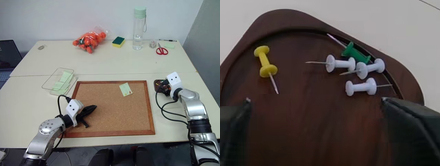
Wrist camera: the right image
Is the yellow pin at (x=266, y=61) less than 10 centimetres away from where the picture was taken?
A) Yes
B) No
B)
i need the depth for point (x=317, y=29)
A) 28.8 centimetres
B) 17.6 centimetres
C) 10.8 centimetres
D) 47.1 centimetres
B)
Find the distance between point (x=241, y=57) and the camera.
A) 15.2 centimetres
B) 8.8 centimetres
A)
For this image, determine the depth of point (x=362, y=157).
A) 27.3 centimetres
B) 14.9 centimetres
B)
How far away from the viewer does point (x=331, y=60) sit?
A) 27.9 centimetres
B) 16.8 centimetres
B)
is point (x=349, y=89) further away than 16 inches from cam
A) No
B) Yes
A)
